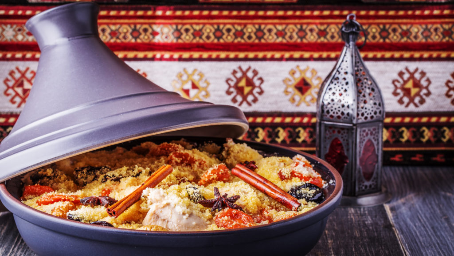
the metal lantern seen at (352, 123) width (real) (centimetres):
7.3
deeper of the metal lantern seen at (352, 123) and the tomato piece seen at (57, 199):
metal lantern
width of the cinnamon stick seen at (266, 186) (centimetres):
1.1
the tomato piece seen at (57, 199) estimated length (centimetres):
3.5
distance from camera to the chicken piece seen at (171, 214) (centimetres):
46.6
